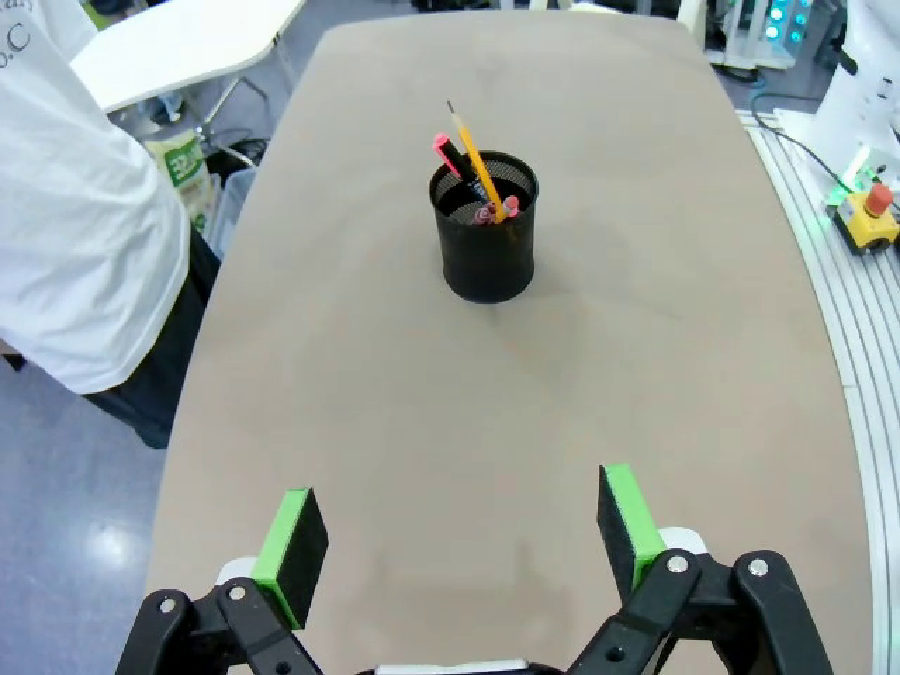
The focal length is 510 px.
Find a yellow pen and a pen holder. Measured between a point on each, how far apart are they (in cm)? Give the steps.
Yellow pen: at (480, 172), depth ≈ 35.9 cm
Pen holder: at (488, 259), depth ≈ 38.6 cm
Difference in the image plane ≈ 6.1 cm
Depth difference = 38.6 - 35.9 = 2.7 cm
Distance = sqrt(difference in the image plane^2 + depth difference^2) = sqrt(6.1^2 + 2.7^2) = 6.7 cm
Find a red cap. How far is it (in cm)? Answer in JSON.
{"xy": [879, 197], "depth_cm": 51.2}
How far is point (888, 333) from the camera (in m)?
0.51
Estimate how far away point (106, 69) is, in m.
0.88
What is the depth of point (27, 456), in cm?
147.6
